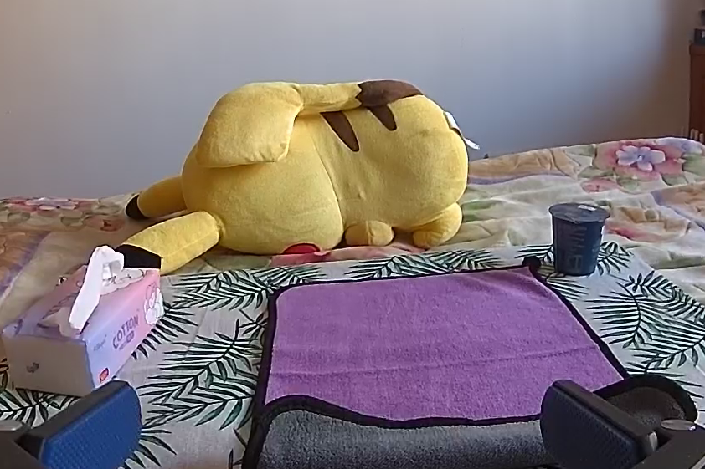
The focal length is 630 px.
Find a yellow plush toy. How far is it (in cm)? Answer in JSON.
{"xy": [331, 173], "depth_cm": 80.9}
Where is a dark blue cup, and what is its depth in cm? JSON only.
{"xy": [576, 238], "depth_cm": 63.9}
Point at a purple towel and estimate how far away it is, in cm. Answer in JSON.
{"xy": [428, 336], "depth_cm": 53.3}
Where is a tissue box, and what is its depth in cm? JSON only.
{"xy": [89, 332], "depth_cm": 45.8}
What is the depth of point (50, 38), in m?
1.660
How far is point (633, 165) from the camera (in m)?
1.078
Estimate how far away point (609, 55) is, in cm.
180.9
